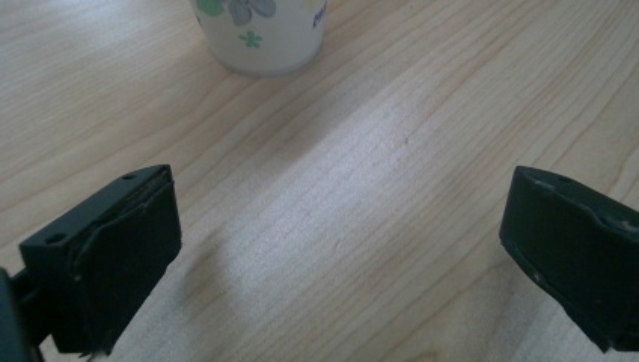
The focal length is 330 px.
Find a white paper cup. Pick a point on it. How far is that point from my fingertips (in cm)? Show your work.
Where the fingertips would meet: at (348, 187), depth ≈ 11.2 cm
White paper cup: at (262, 33), depth ≈ 12.0 cm
Ahead = object depth − fingertip depth = 12.0 − 11.2 = 0.8 cm
Right of the fingertips ≈ -3.1 cm
Down from the fingertips ≈ -5.6 cm
Total distance = √(ahead² + right² + down²) = √(0.8² + (-3.1)² + (-5.6)²) = 6.5 cm
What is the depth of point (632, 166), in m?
0.124
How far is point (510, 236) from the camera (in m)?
0.086
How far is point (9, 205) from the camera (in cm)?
11.4
